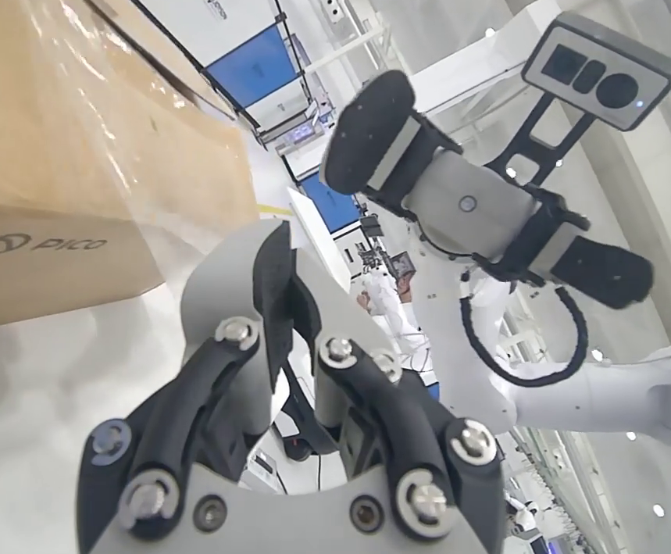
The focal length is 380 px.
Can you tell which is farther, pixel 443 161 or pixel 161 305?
pixel 161 305

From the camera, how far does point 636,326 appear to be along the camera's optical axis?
26.410 feet

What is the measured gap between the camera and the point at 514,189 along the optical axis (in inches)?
7.52

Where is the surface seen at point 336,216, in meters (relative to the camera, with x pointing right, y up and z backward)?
(0.023, 1.266, -7.843)

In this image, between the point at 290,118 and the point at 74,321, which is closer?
the point at 74,321

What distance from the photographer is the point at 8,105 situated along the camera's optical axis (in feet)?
0.373

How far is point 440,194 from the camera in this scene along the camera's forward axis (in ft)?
0.659

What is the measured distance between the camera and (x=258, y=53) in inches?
155.48

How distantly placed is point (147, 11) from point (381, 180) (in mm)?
3513

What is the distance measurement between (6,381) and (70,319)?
82 mm

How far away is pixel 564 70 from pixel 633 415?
51.3 centimetres

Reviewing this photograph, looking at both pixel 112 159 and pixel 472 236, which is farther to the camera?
pixel 472 236

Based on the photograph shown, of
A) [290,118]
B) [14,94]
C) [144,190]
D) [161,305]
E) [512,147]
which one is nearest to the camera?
[14,94]

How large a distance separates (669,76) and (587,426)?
1.639 ft

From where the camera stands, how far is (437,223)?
0.206 m

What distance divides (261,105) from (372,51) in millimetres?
4006

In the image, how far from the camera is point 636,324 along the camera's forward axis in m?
8.048

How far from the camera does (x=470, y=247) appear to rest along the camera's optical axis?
20.2 centimetres

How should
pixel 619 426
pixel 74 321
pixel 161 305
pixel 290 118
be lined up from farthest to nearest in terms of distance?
pixel 290 118
pixel 619 426
pixel 161 305
pixel 74 321

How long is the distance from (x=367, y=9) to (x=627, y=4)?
185.27 inches

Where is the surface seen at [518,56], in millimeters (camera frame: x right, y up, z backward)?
(3377, 4069, -6885)

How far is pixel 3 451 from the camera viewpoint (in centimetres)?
20.9

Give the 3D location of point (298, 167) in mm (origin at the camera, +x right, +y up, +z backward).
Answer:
(-744, 2223, -7429)
